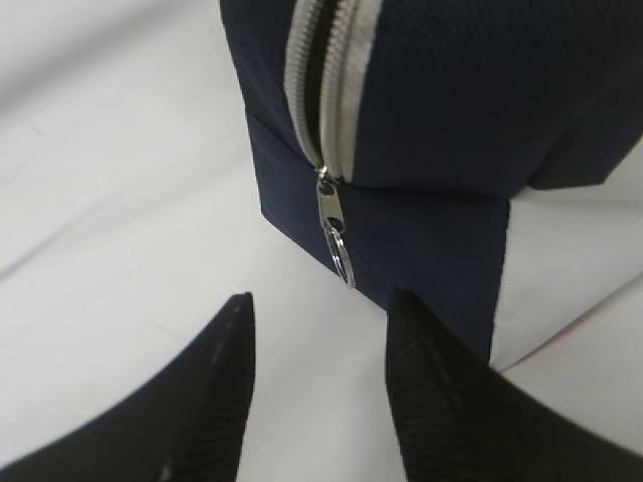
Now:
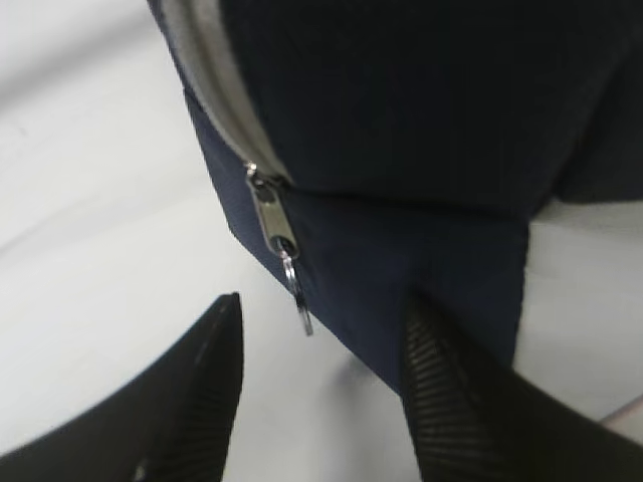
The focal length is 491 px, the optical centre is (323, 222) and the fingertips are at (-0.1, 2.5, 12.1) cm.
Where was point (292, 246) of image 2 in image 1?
[341, 224]
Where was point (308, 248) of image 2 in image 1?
[352, 226]
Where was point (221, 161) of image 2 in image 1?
[280, 162]
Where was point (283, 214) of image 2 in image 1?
[338, 202]
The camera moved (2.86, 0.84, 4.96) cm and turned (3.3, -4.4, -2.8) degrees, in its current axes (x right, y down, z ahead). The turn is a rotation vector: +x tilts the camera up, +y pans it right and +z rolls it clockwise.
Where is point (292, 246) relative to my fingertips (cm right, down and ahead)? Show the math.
Match in image 1: (341, 224)
Lens distortion: small
With the camera's turn undone = (341, 224) rotated by (-3.3, 4.4, 2.8) degrees = (378, 254)
Parallax in x = 378 - 292 = 86 px
Pixels from centre = 378 - 323 = 55 px
Depth = (focal length * move right - pixels from centre * move ahead) / parallax = (491 * 2.86 - 55 * 4.96) / 86 = (1404.26 - 272.8) / 86 = 1131.46 / 86 = 13.2 cm
Right of the camera = (x - centre x) * depth / focal length = (292 - 323) * 13.2 / 491 = -0.8 cm
Down from the camera = (y - centre y) * depth / focal length = (246 - 222) * 13.2 / 491 = 0.6 cm
Offset = (right, down, depth) - fingertips = (-0.8, 0.6, 13.2) - (-0.1, 2.5, 12.1) = (-0.7, -1.9, 1.1) cm
Between the fingers? no
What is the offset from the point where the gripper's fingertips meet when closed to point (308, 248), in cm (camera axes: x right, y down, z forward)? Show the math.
Match in image 1: (352, 226)
Lens distortion: small
With the camera's turn undone = (352, 226) rotated by (-3.3, 4.4, 2.8) degrees = (389, 257)
Parallax in x = 389 - 308 = 81 px
Pixels from centre = 389 - 323 = 66 px
Depth = (focal length * move right - pixels from centre * move ahead) / parallax = (491 * 2.86 - 66 * 4.96) / 81 = (1404.26 - 327.36) / 81 = 1076.9 / 81 = 13.3 cm
Right of the camera = (x - centre x) * depth / focal length = (308 - 323) * 13.3 / 491 = -0.4 cm
Down from the camera = (y - centre y) * depth / focal length = (248 - 222) * 13.3 / 491 = 0.7 cm
Offset = (right, down, depth) - fingertips = (-0.4, 0.7, 13.3) - (-0.1, 2.5, 12.1) = (-0.3, -1.8, 1.2) cm
Between the fingers? no
